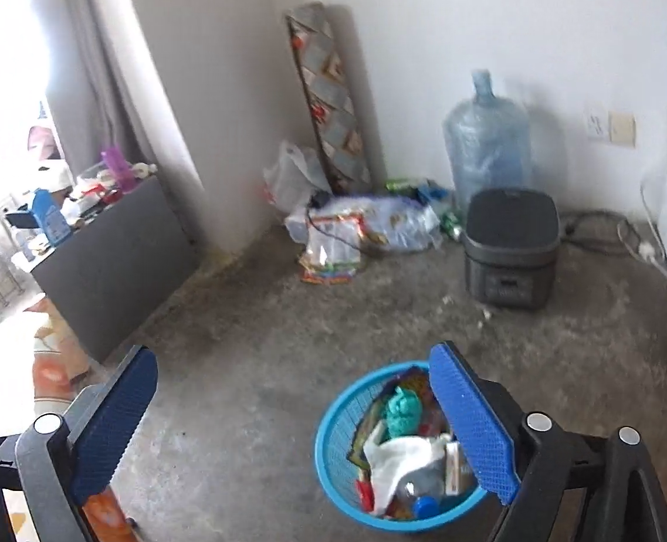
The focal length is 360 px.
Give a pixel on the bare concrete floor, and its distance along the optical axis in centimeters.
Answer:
(256, 336), 95.9 centimeters

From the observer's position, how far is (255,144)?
1.283 metres

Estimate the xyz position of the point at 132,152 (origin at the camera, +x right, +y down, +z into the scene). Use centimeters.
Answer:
(-80.4, -47.6, 123.2)

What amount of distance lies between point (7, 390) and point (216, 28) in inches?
49.63

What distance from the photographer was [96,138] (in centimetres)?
113.1

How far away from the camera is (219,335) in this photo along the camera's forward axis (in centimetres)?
99.2

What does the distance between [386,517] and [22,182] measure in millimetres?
1780

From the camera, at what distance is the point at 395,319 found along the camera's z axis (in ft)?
2.939

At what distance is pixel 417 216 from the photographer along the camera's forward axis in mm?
1097

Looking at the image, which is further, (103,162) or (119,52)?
(103,162)

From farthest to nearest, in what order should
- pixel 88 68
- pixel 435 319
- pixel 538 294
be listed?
1. pixel 88 68
2. pixel 435 319
3. pixel 538 294

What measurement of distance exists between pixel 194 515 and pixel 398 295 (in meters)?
0.735

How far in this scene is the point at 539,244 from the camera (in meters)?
0.691

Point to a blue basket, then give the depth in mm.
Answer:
(332, 477), 415 mm

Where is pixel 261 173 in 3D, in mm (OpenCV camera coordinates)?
(-274, -375, 1331)

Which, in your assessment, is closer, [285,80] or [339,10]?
[339,10]

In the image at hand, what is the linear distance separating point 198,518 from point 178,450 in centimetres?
18.7

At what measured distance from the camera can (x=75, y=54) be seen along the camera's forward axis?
36.17 inches

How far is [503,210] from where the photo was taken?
809 mm
